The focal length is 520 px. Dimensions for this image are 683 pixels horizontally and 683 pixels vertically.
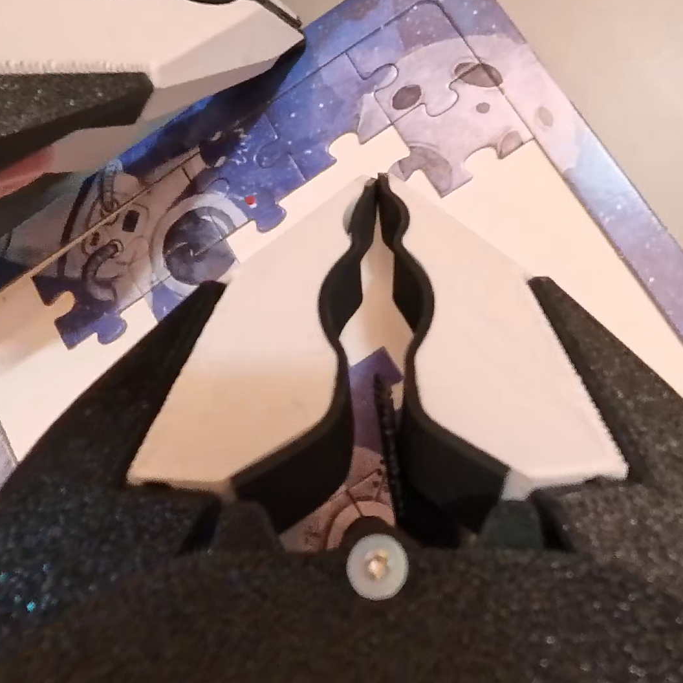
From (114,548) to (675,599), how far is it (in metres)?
0.059

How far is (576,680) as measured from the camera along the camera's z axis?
0.050 metres

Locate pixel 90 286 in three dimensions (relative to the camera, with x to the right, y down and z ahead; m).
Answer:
(-0.079, -0.020, 0.173)

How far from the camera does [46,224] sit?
175mm

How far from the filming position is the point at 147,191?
0.542 ft

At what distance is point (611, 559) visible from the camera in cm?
5.9

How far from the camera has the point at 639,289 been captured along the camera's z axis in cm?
13.5

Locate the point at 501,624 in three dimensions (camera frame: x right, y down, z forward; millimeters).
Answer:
(15, 25, 53)

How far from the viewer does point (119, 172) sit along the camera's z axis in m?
0.166

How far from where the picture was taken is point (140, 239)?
6.59 inches

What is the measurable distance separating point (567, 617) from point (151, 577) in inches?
1.56

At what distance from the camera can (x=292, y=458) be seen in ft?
0.236

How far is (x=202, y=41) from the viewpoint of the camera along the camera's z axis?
0.108m

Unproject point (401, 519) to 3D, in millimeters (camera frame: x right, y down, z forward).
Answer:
(17, 46, 156)
